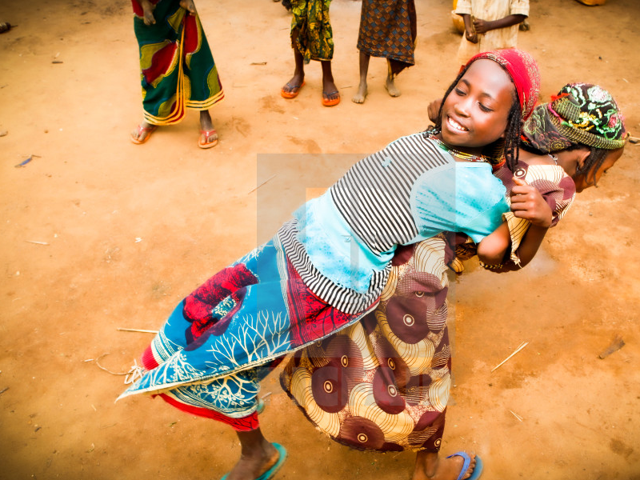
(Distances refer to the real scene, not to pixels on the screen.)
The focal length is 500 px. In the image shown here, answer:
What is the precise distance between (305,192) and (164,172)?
3.56 ft

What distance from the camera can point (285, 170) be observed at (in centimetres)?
384

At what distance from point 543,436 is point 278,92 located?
3.67 metres

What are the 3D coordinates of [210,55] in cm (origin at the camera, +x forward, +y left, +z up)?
(390, 83, 141)

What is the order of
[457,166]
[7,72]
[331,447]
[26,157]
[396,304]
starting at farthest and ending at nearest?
[7,72] → [26,157] → [331,447] → [396,304] → [457,166]

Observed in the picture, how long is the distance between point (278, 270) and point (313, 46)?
10.8 feet

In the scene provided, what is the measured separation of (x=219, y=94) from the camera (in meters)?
4.03

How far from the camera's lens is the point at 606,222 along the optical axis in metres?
3.30

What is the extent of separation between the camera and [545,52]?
17.3 feet

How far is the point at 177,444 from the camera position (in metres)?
2.30

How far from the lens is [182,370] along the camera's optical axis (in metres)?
1.51

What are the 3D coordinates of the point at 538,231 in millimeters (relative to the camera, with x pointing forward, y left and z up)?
(1458, -655, 25)

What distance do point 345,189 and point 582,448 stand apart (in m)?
1.72

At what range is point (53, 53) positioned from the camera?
5.35 m

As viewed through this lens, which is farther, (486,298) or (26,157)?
(26,157)

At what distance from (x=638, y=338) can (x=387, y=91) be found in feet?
10.1

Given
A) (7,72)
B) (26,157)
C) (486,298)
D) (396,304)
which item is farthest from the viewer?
(7,72)

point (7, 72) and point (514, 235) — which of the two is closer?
point (514, 235)

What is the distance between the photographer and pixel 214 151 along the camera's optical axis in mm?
4041

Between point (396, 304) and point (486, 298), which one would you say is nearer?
point (396, 304)

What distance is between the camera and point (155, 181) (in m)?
3.75

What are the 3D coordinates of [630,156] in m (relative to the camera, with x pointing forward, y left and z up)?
(3.83, -2.48, 0.67)

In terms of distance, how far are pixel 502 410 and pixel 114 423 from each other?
72.0 inches
